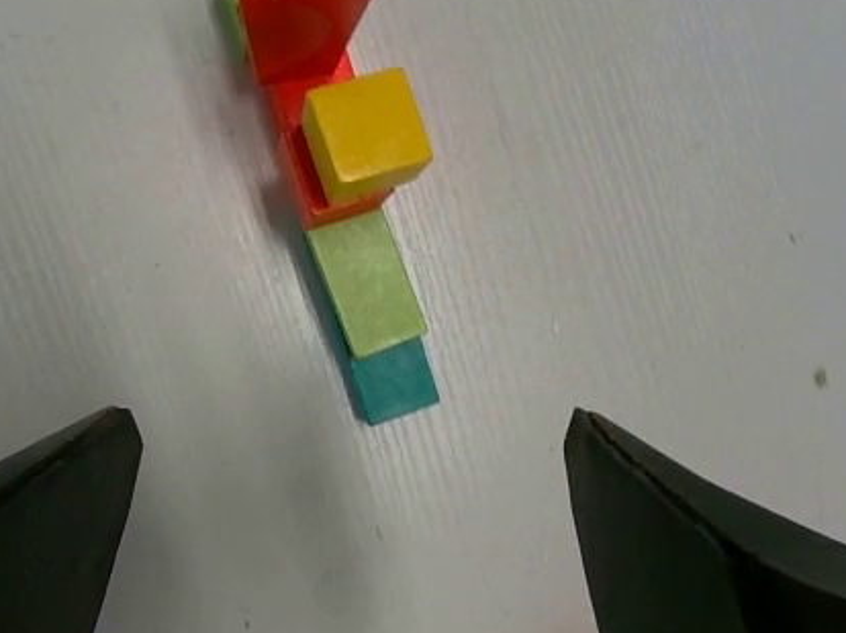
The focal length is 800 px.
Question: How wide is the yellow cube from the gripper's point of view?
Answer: 28 millimeters

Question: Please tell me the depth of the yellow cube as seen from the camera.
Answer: 195 millimeters

